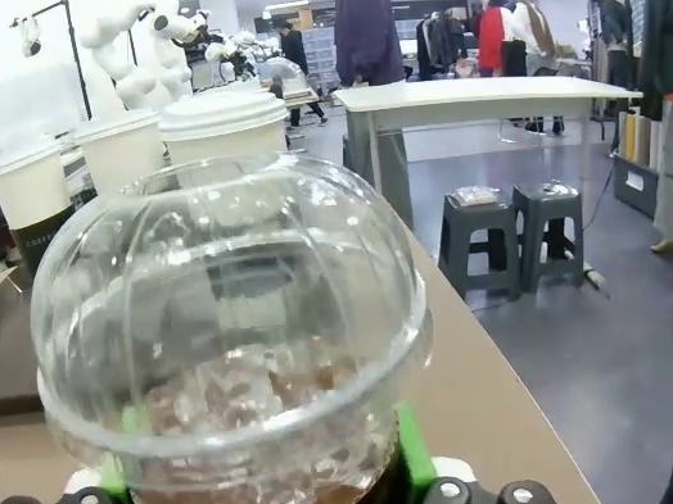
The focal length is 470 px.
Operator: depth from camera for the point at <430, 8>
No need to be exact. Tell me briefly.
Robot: The camera is 5.6 metres from the point at <430, 8>.
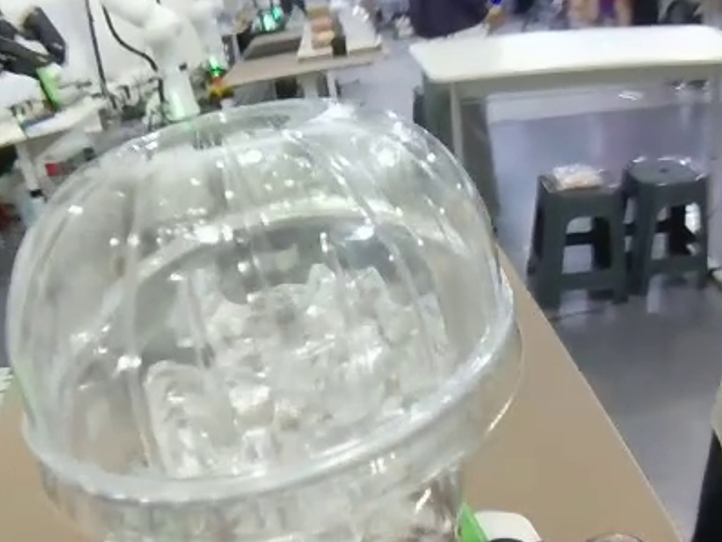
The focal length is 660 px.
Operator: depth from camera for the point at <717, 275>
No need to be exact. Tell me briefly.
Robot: The camera is 2.2 metres from the point at <717, 275>.
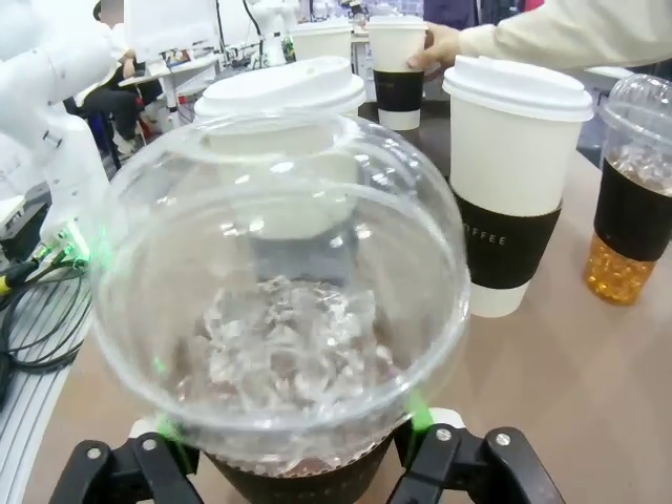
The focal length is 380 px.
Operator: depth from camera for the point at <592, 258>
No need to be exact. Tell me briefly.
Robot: The camera is 0.3 metres from the point at <592, 258>.
